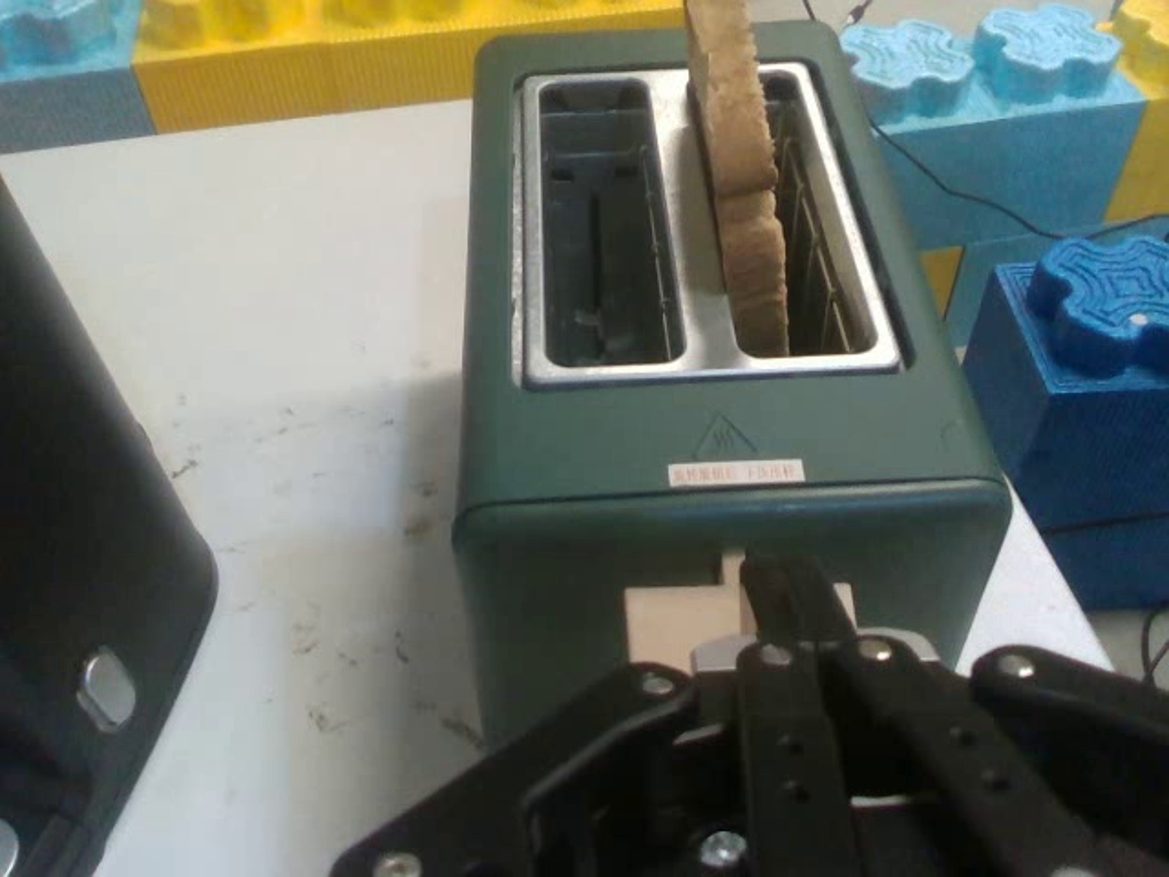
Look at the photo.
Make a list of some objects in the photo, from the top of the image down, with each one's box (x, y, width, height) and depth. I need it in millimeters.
- yellow toy block: [133, 0, 207, 132], 878 mm
- light blue toy block: [0, 0, 155, 153], 861 mm
- bread slice: [685, 0, 104, 356], 267 mm
- light blue toy block: [842, 5, 305, 245], 1062 mm
- green toaster: [453, 22, 559, 720], 253 mm
- light blue toy block: [946, 217, 223, 130], 1185 mm
- light blue toy block: [964, 236, 205, 294], 827 mm
- yellow toy block: [921, 247, 43, 71], 1178 mm
- light blue toy block: [1043, 517, 126, 93], 976 mm

